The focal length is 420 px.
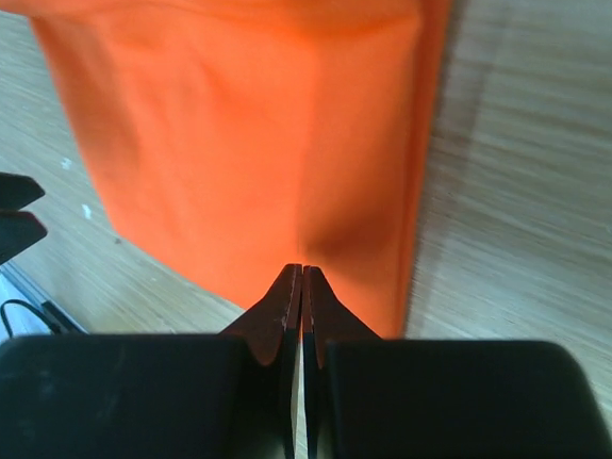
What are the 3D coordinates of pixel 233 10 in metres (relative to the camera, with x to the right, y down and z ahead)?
(-0.024, -0.074, 0.139)

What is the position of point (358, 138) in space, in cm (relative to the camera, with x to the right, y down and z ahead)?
(1.7, -3.0, 13.6)

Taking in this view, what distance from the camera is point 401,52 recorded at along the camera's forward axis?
0.384 feet

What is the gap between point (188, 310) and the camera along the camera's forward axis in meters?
0.306

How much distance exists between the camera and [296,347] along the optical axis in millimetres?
78

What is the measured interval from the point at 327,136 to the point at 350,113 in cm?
1.3

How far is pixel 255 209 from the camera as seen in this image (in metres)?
0.183

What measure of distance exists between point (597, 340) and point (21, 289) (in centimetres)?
74.7

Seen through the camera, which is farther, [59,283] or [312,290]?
[59,283]

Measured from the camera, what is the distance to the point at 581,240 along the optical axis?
0.118m

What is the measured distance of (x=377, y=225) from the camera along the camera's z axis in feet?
0.496

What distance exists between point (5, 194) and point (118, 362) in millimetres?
226

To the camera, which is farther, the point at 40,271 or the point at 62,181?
the point at 40,271

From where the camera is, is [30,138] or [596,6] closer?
[596,6]

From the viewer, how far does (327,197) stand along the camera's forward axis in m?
0.154

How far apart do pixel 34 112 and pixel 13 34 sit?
0.058 meters

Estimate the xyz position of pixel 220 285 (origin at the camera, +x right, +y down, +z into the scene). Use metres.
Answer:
(-0.046, 0.031, 0.227)

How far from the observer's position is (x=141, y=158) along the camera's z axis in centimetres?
22.3

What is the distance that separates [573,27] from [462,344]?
0.100 m

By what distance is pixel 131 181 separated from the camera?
23.9 centimetres

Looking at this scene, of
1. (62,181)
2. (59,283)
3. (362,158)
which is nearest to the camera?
(362,158)

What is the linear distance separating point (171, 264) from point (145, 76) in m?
0.111

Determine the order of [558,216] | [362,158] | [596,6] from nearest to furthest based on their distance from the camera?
[596,6] → [558,216] → [362,158]
